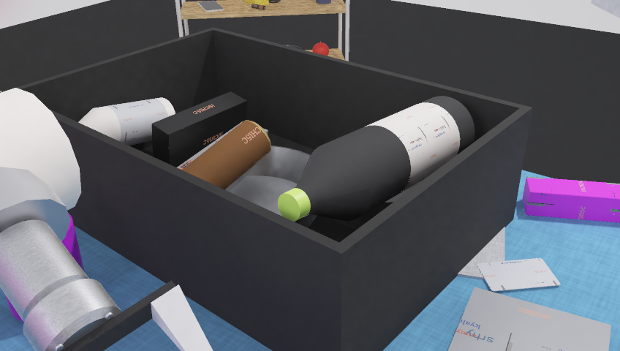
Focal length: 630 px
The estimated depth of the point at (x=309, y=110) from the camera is 105 centimeters.
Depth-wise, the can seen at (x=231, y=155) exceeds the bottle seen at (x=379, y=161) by 11 centimeters.
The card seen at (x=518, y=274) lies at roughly 77 centimeters from the camera.
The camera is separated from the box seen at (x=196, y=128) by 96 centimeters.
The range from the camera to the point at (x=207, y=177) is 76 centimeters.
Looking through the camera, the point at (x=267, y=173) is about 99 centimeters away.
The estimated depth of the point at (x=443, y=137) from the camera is 75 centimeters.
